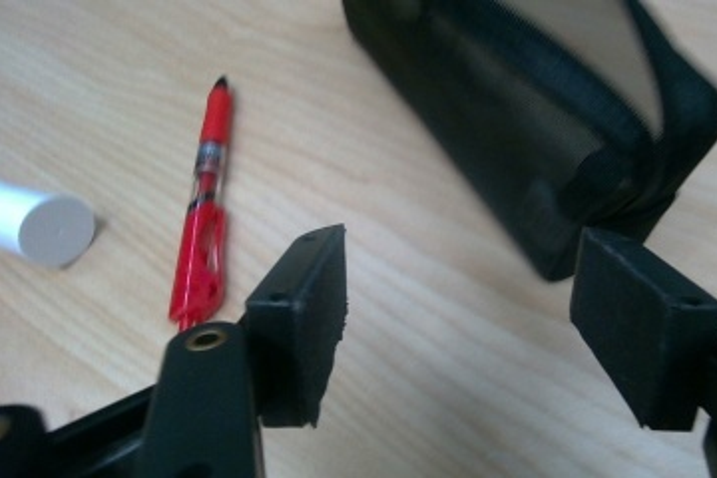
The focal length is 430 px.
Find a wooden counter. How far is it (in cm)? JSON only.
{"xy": [445, 397], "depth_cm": 13.7}
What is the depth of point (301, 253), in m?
0.085
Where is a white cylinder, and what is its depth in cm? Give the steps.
Pixel: (46, 228)
Edge pixels: (33, 262), (49, 194)
Size in pixels = √((49 - 33)² + (262 - 194)²) = 70 px
Physical size ≈ 2.4 cm
Depth = focal length · physical size / size in pixels = 430 · 2.4 / 70 = 14.7 cm
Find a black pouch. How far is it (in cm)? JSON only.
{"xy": [514, 120], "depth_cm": 13.4}
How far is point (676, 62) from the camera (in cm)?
12.5
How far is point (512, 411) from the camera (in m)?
0.134
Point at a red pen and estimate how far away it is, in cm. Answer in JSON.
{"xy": [204, 210], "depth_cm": 16.7}
